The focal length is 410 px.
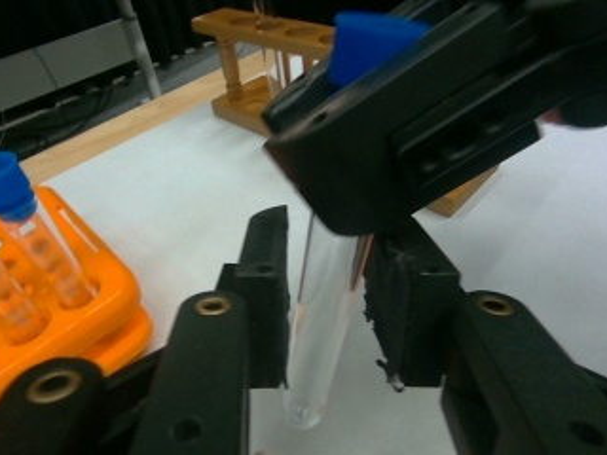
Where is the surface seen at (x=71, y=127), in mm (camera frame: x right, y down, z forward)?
(-1018, -436, 1763)

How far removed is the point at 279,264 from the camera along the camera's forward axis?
0.269 feet

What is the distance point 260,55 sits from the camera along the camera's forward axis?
0.543 metres

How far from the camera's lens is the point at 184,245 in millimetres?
259

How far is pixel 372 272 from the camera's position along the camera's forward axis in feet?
0.303

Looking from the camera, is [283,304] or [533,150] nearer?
[283,304]

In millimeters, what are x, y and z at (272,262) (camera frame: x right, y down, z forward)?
(-6, 7, 82)

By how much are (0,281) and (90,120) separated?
192.3cm

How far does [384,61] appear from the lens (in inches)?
2.63

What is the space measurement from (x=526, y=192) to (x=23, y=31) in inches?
77.69

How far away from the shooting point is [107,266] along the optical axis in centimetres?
18.3

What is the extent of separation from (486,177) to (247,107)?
8.02 inches

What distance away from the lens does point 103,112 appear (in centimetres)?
184.3

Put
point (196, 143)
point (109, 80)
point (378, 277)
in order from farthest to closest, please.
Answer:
point (109, 80) → point (196, 143) → point (378, 277)

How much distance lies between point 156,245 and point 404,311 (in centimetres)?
21.8

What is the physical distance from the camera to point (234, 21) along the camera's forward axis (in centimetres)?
31.3

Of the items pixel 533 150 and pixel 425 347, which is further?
pixel 533 150
